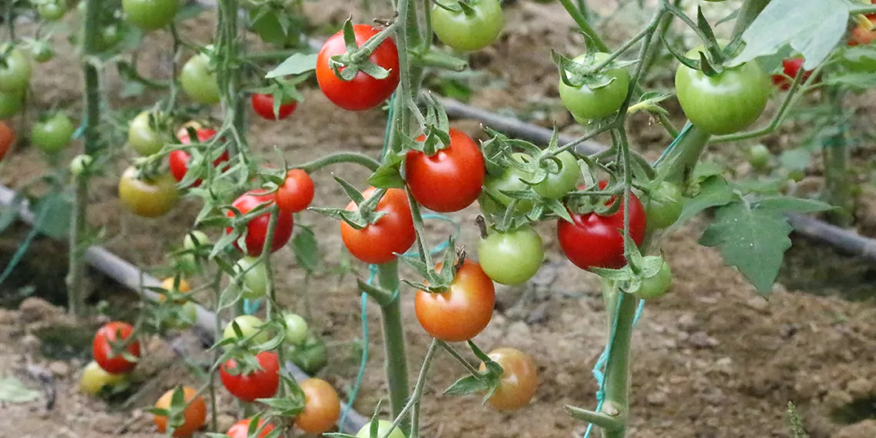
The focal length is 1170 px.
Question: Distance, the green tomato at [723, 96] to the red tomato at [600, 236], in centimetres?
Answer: I get 9.3 cm.

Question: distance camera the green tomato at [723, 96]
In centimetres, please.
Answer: 55.9 cm or so.

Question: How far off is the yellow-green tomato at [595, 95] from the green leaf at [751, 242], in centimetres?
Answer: I'd say 20.2 cm.

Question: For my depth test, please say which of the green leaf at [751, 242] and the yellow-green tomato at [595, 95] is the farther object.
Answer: I'd go with the green leaf.

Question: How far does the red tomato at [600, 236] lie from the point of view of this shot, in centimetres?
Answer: Close to 59.5 cm.

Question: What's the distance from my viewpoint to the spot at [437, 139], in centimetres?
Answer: I'd estimate 57.7 cm.

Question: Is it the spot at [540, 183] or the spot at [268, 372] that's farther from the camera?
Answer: the spot at [268, 372]

